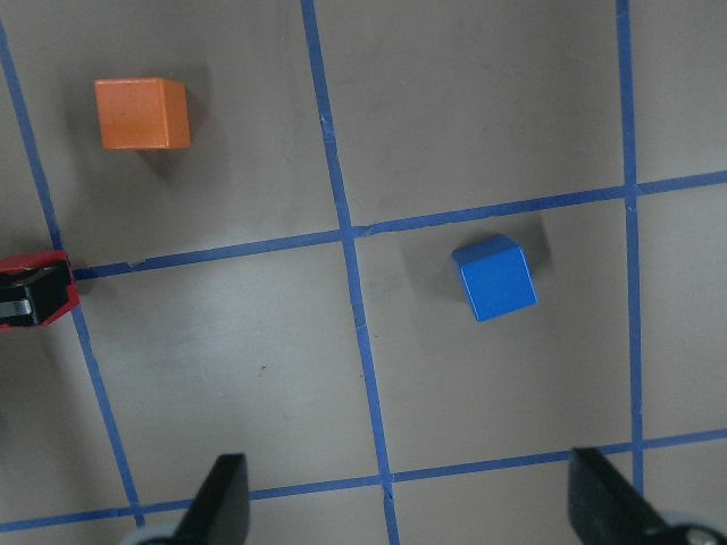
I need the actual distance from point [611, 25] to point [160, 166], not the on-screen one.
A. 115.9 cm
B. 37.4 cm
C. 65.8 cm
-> B. 37.4 cm
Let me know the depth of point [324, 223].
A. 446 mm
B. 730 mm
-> A. 446 mm
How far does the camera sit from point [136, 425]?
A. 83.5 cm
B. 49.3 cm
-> B. 49.3 cm
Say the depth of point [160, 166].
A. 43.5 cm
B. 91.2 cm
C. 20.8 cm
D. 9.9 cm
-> A. 43.5 cm
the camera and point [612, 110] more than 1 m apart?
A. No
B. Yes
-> A. No
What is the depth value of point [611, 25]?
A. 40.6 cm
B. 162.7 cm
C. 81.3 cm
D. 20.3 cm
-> A. 40.6 cm
